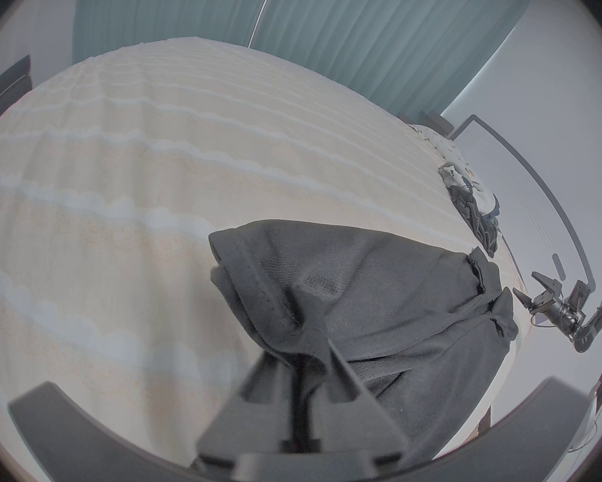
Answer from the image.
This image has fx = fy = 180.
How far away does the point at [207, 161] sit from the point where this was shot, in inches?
It's about 5.4 inches away.

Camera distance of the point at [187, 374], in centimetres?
Around 6.6 centimetres.

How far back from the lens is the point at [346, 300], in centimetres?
About 12.3 centimetres.

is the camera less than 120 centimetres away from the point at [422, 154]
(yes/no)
Yes

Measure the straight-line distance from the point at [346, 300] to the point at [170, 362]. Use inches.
~4.4 inches

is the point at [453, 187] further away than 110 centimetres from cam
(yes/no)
No

